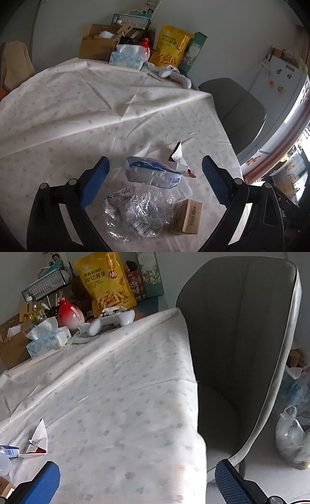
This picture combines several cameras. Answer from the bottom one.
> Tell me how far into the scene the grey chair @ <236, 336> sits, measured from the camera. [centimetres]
53.5 cm
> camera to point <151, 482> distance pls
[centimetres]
16.3 cm
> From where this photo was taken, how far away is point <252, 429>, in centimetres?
42.4 cm
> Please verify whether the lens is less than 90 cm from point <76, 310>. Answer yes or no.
yes
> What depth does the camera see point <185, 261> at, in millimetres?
843 mm
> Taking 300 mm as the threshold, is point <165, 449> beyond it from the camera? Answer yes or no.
no
